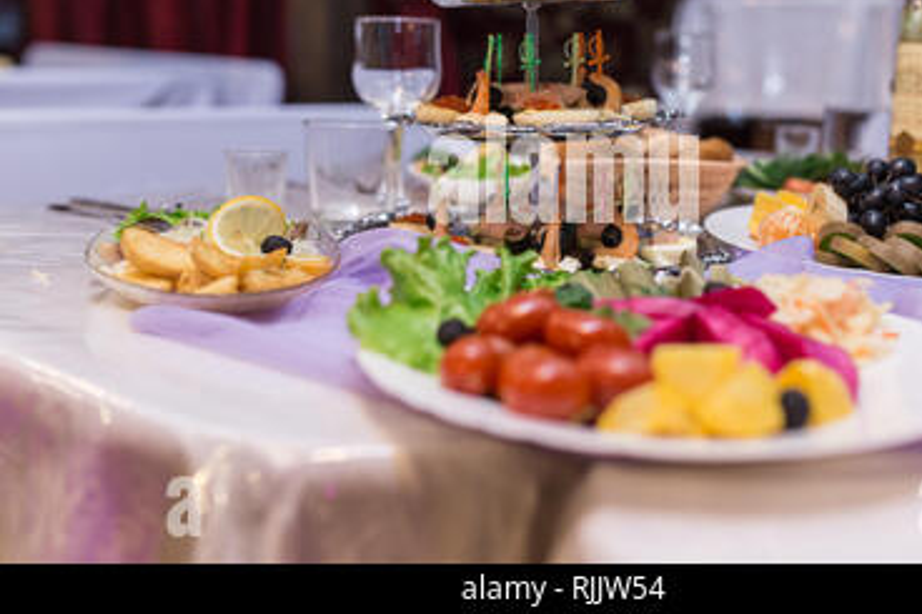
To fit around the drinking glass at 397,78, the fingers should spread 0.07m.
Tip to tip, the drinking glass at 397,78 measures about 0.15m.
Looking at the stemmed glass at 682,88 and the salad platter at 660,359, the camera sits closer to the salad platter.
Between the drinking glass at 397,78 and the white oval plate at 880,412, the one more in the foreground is the white oval plate.
